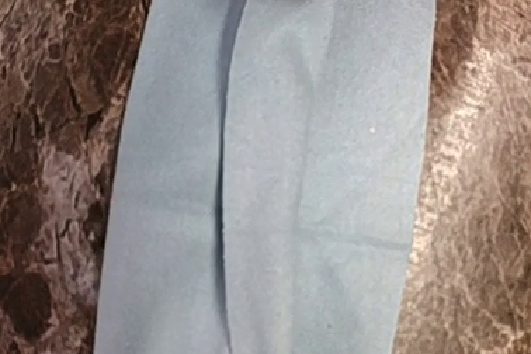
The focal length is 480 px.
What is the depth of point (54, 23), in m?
0.11
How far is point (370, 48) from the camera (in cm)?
10.8
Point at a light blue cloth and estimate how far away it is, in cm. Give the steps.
Position in the image: (271, 149)
Edges: (114, 184), (411, 227)
Size in the image = sqrt((411 - 114)^2 + (227 - 184)^2) = 300 px
True size ≈ 6.8 cm
Distance = focal length * true size / size in the image = 480 * 6.8 / 300 = 10.9 cm
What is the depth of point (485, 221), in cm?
10.7
